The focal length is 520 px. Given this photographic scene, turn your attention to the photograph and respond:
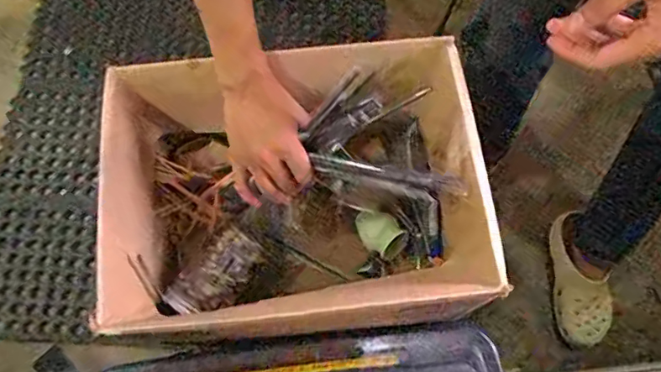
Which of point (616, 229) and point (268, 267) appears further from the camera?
point (616, 229)

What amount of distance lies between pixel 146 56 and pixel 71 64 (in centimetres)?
18.6

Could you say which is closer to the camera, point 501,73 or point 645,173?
point 501,73

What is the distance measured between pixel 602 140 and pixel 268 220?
896 millimetres

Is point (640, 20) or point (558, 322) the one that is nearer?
point (640, 20)

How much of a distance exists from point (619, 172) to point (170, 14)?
1.211m

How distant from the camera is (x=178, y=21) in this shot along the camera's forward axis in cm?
143.5

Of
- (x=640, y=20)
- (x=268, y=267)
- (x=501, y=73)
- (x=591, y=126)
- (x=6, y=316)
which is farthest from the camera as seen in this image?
(x=591, y=126)

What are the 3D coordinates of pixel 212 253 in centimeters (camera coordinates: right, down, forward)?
(-15.2, 8.7, 66.5)

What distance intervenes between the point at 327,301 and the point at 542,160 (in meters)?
0.873

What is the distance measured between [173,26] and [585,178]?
3.718ft

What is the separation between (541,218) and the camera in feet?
4.008

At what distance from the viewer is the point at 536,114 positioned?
1.279m

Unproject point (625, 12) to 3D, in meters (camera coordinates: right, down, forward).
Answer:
(0.218, -0.129, 0.384)

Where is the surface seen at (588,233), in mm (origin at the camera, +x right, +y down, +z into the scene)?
(579, 106, 1172)

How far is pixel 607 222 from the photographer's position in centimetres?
116.1

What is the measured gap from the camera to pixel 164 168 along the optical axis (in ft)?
2.319

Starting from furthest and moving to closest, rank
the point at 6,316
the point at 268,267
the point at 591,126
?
the point at 591,126 → the point at 6,316 → the point at 268,267

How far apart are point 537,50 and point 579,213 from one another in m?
0.512

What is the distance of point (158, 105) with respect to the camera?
0.624 m

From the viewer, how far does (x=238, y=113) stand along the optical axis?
1.907ft

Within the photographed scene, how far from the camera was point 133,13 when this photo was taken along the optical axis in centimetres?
141.5

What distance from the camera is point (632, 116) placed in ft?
3.919
